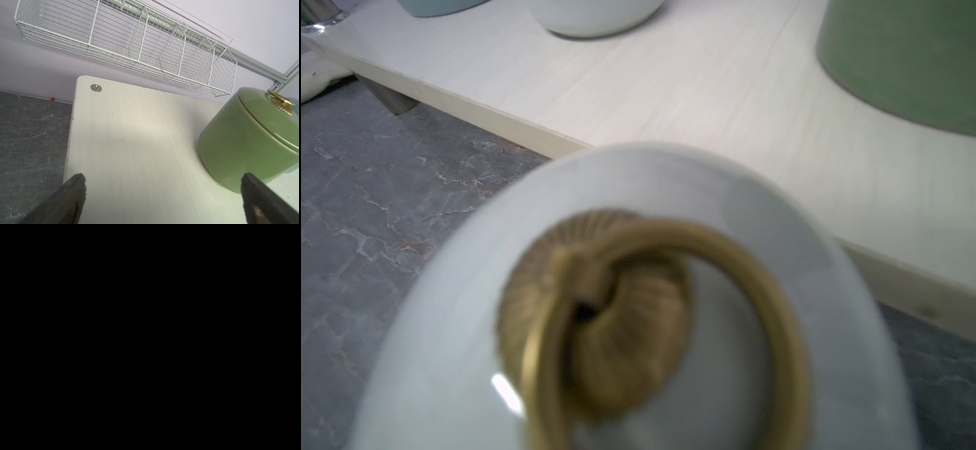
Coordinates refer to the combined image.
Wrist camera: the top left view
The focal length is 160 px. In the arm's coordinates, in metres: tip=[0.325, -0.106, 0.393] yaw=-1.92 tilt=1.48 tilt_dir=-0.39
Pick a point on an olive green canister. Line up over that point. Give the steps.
Olive green canister: at (254, 137)
Going straight down, the gripper lands at: (137, 209)
Offset right in the picture ~ 0.074 m
Offset up in the picture ~ 0.040 m
Picture right, in the arm's axes = (cos(yaw), sin(yaw)) = (cos(-1.92), sin(-1.92)) = (-0.342, -0.940)
Picture up, in the arm's axes = (-sin(yaw), cos(yaw)) = (0.940, -0.342)
Move = offset right * picture right + offset up * picture up = 0.074 * (-0.342, -0.940) + 0.040 * (0.940, -0.342) = (0.012, -0.083) m
New position = tip + move = (0.325, -0.106) + (0.012, -0.083) = (0.337, -0.189) m
Distance to move = sqrt(0.012**2 + (-0.083)**2) = 0.084 m
Lined up before the move (within 0.02 m)? 0.084 >= 0.02, so no
